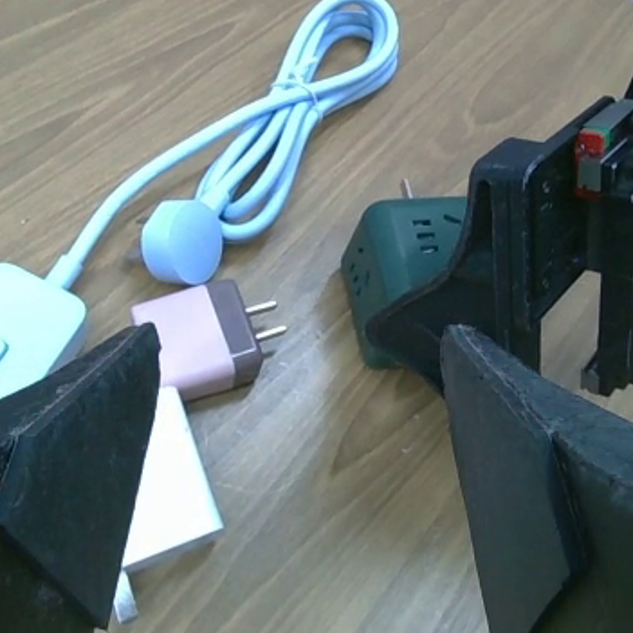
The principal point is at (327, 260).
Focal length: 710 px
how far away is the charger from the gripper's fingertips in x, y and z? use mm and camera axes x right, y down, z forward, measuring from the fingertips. (-46, 16, 130)
